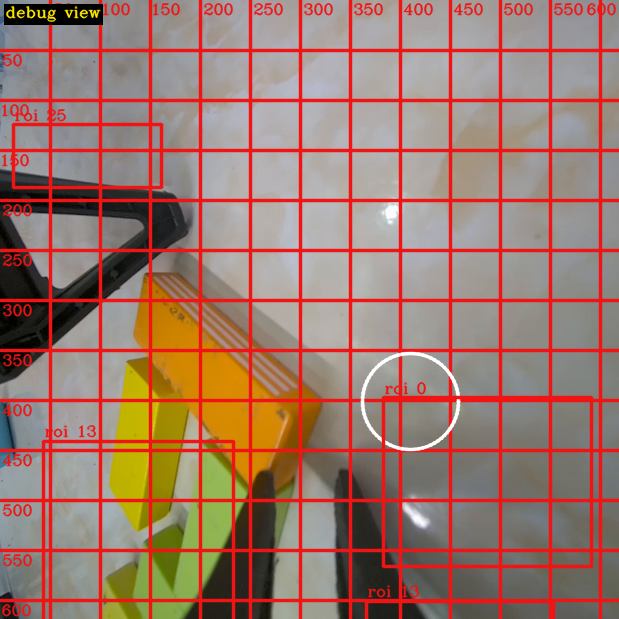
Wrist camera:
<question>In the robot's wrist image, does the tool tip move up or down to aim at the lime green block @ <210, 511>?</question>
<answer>down</answer>
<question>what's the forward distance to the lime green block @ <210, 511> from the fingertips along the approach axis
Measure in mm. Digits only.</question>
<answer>8</answer>
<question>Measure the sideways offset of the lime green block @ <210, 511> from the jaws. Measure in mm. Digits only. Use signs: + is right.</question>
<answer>-32</answer>
